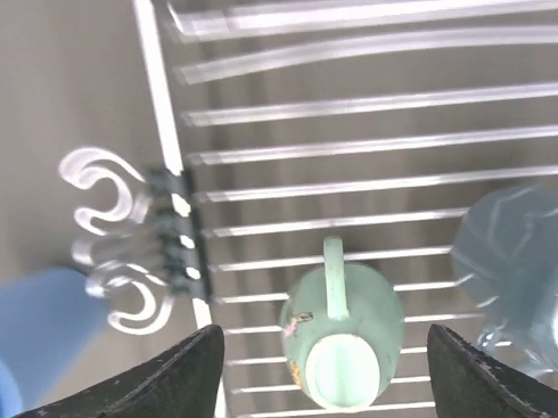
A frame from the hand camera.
Putting the light green mug and the blue tumbler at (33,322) in a lunchbox without changing their sideways order in the image, on which side does the light green mug end up: right or left? Right.
To get closer to the blue tumbler, which way should the gripper slide sideways in the camera's view, left or right? Left.
